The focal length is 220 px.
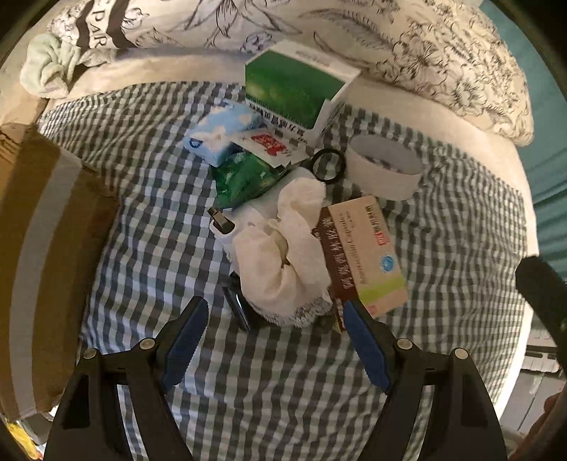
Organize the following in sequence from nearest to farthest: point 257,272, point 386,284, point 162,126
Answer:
point 257,272, point 386,284, point 162,126

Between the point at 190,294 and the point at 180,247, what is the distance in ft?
0.142

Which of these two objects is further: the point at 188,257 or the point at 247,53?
the point at 247,53

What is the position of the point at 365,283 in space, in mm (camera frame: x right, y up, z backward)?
(70, -35, -164)

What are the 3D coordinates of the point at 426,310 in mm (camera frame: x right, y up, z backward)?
(155, -74, -182)

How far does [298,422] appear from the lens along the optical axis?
158mm

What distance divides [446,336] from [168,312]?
0.974 feet

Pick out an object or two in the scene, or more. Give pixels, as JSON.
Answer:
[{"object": "box", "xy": [39, 255]}]

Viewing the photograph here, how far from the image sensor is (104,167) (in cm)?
19.3

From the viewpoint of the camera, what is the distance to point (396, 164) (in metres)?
0.207

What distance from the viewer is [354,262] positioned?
166 millimetres

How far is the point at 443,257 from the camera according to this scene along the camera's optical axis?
7.59 inches

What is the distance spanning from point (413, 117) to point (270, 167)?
238mm

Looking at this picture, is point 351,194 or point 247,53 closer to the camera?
point 351,194

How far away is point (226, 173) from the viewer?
0.584 ft

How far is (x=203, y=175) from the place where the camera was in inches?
7.78

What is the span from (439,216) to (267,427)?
292 millimetres

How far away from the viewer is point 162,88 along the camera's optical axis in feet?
0.719
